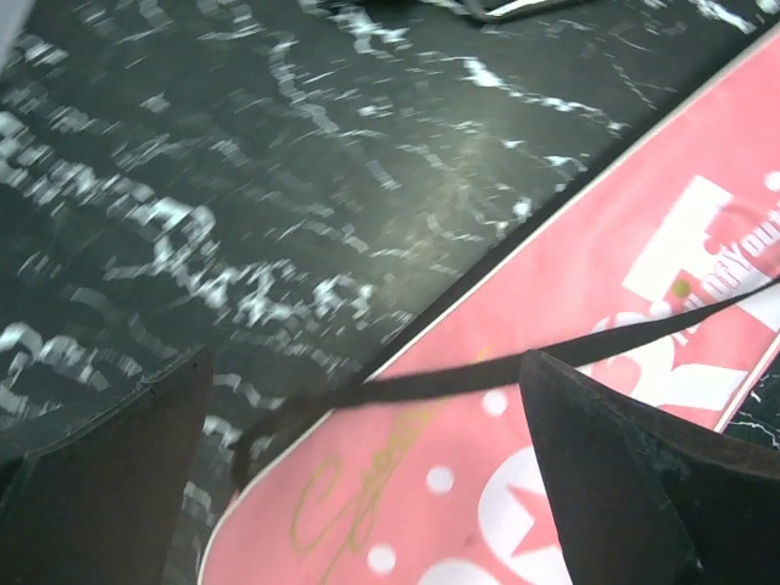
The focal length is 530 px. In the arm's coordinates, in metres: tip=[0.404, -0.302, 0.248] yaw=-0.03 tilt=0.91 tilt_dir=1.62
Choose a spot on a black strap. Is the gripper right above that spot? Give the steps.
Black strap: pixel (599, 346)
Going straight down, the gripper lands at: (403, 330)
Gap right in the picture ≈ 0.125 m
Gap up in the picture ≈ -0.008 m
Picture right, in the arm's axes = (cos(yaw), sin(yaw)) = (cos(-0.03), sin(-0.03)) = (1.000, -0.030)
Picture up, in the arm's axes = (-sin(yaw), cos(yaw)) = (0.030, 1.000)
Move = gap right * picture right + gap up * picture up = 0.125 * (1.000, -0.030) + (-0.008) * (0.030, 1.000) = (0.125, -0.012) m
Target = tip + move = (0.404, -0.302) + (0.125, -0.012) = (0.529, -0.314) m
Distance to move = sqrt(0.125^2 + (-0.012)^2) = 0.126 m
Lined up (within 0.02 m)? 0.126 >= 0.02, so no
